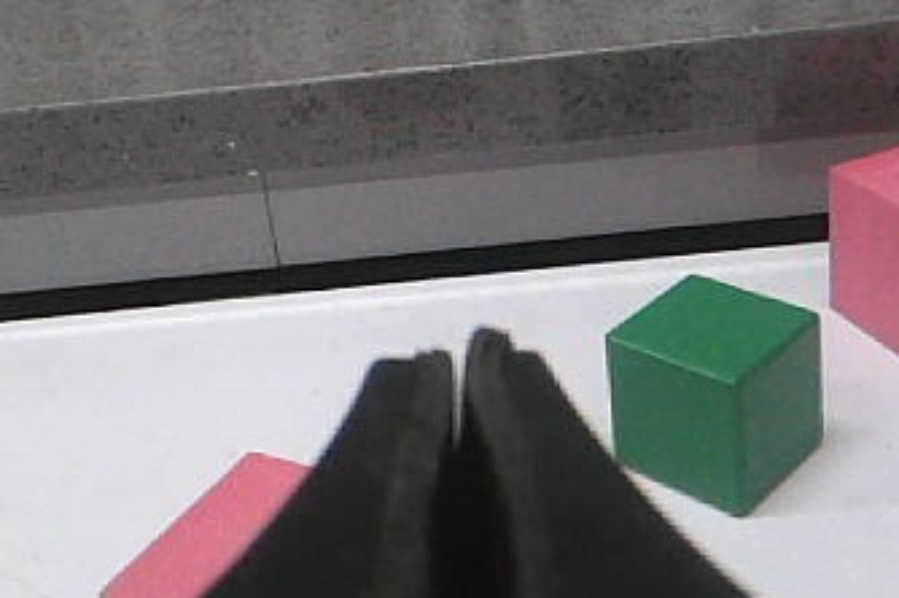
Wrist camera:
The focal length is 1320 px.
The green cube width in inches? The width across the green cube works out to 2.6 inches.
